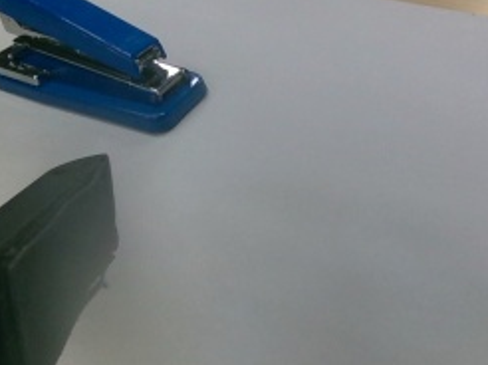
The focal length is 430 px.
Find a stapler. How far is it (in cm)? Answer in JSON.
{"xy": [82, 62], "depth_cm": 24.1}
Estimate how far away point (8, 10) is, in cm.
24.2
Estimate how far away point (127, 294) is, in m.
0.160
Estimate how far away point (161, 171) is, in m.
0.208
